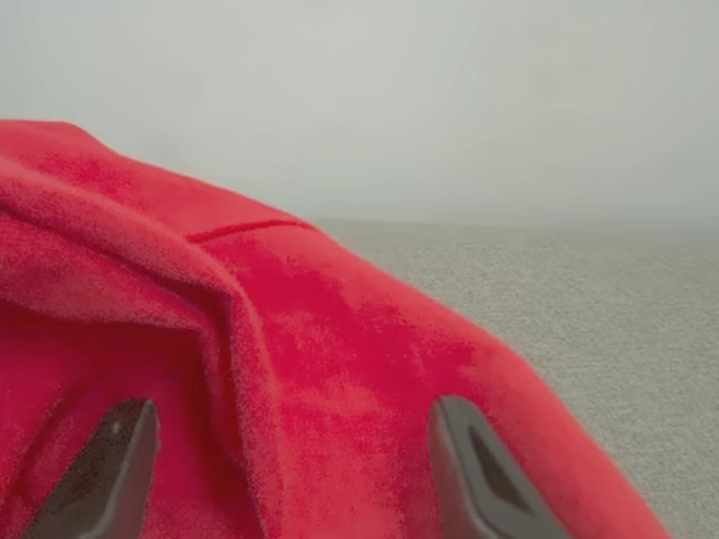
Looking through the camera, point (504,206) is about 53.6 cm away.
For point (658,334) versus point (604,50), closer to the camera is point (658,334).
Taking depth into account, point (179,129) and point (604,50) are 26.9 cm apart.
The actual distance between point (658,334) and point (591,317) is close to 3.3 cm.
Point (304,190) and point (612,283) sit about 21.8 cm from each other.
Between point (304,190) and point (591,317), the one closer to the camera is point (591,317).
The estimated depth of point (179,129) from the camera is 44.4 cm.
